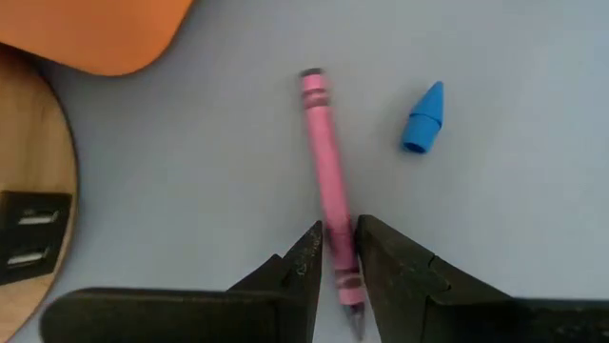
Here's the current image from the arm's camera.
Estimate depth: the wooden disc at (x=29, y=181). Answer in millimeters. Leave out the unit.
95
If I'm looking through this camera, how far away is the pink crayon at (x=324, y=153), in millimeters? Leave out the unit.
100
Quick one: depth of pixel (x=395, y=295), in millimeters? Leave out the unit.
73
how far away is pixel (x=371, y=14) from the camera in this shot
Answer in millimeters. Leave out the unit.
106
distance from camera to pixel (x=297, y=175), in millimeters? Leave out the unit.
104
